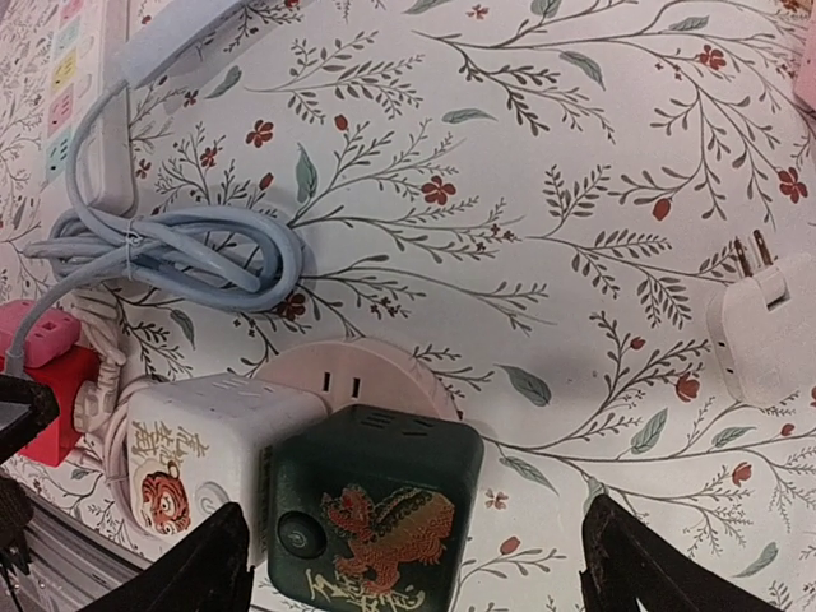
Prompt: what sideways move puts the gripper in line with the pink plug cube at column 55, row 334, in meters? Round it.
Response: left by 0.21 meters

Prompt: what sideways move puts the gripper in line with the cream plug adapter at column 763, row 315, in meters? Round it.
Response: right by 0.15 meters

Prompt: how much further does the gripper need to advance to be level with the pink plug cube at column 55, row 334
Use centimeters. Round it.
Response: 11 centimeters

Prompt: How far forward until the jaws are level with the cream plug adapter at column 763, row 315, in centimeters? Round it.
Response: 6 centimeters

